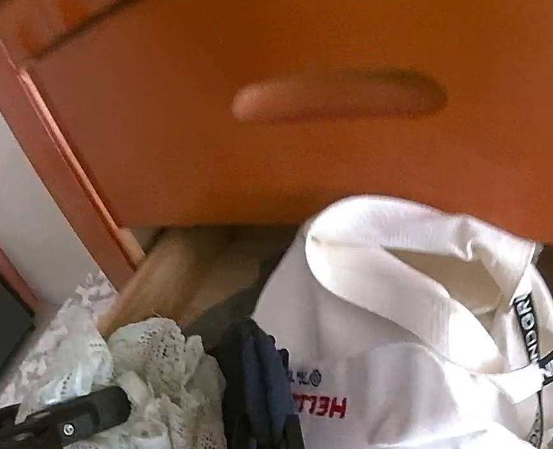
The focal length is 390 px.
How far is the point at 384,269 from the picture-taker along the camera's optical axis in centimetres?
17.5

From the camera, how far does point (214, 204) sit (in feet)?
0.800

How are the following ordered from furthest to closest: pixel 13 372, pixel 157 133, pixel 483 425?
pixel 13 372 → pixel 157 133 → pixel 483 425

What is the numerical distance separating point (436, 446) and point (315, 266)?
99 mm

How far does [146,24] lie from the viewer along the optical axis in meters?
0.175

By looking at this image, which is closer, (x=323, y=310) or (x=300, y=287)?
(x=323, y=310)

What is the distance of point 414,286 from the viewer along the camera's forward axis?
0.516 ft

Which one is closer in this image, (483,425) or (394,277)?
(483,425)

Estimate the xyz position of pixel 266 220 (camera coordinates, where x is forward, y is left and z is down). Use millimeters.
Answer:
(236, 6, -2)

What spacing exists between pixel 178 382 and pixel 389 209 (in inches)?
5.14

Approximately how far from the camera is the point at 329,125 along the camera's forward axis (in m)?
0.182

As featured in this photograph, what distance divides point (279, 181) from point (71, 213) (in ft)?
0.602

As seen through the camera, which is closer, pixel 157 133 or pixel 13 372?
pixel 157 133

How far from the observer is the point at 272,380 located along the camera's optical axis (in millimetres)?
123

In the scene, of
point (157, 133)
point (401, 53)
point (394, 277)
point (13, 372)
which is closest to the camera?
point (401, 53)

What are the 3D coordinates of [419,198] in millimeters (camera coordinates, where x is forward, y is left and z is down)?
(187, -70, -15)

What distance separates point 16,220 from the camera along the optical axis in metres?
1.164

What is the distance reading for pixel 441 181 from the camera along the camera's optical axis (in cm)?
17.6

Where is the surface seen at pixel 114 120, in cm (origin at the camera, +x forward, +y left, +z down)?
(22.6, 9.8, -7.0)

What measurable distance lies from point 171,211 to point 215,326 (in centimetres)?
8.7

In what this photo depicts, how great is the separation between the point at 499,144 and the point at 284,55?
10.1 centimetres

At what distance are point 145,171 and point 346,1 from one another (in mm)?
164

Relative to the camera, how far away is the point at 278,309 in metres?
0.231
